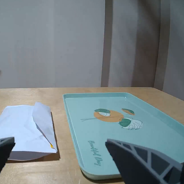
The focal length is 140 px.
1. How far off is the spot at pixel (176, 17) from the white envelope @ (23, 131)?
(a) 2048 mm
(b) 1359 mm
(a) 2048 mm
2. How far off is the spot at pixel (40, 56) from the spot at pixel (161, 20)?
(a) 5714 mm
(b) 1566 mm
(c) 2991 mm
(b) 1566 mm
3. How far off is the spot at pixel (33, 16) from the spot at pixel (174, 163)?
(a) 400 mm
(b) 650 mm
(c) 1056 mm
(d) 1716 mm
(d) 1716 mm
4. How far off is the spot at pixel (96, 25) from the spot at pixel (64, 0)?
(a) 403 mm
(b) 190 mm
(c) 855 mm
(a) 403 mm
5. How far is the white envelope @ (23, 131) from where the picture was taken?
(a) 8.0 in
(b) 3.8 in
(a) 8.0 in
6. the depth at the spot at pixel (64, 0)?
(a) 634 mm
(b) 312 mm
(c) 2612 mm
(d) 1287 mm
(d) 1287 mm
